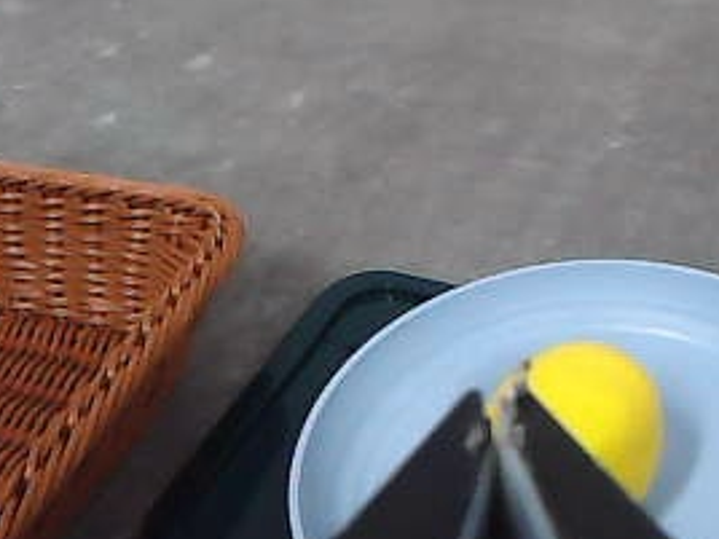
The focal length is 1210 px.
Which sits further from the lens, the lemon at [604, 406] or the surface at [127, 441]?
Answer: the surface at [127, 441]
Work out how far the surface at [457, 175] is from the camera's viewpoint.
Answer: 57.8 centimetres
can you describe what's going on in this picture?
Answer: a gripper is reaching toward a yellow, rounded object on a light blue plate, which sits over a dark tray. to the left there's an orange-brown woven basket that looks empty from here. everything is on a grey, mottled surface.
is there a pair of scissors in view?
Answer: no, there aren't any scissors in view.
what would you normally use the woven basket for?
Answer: holding or carrying things
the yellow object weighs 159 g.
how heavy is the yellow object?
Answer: the yellow object weighs 159 g.
